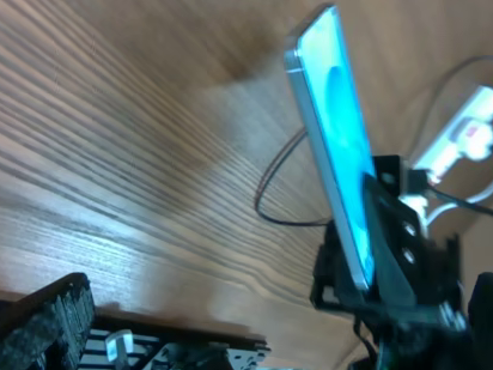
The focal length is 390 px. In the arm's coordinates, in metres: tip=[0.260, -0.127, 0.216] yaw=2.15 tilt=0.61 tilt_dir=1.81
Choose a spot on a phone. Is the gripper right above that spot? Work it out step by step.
Phone: at (320, 72)
Going straight down, the gripper lands at: (86, 25)
Gap right in the image ≈ 0.072 m
Gap up in the image ≈ 0.009 m (measured in the arm's xy plane; from this camera angle, the point appears below the landing spot)
Image right, in the arm's axes = (cos(yaw), sin(yaw)) = (cos(2.15), sin(2.15)) = (-0.547, 0.837)
Image up, in the arm's axes = (-sin(yaw), cos(yaw)) = (-0.837, -0.547)
Move = gap right * image right + gap up * image up = 0.072 * (-0.547, 0.837) + 0.009 * (-0.837, -0.547) = (-0.047, 0.055) m
New position = tip + move = (0.260, -0.127) + (-0.047, 0.055) = (0.213, -0.072) m
Distance to move = sqrt((-0.047)^2 + 0.055^2) = 0.072 m
Lined up (within 0.02 m)? 0.072 >= 0.02, so no
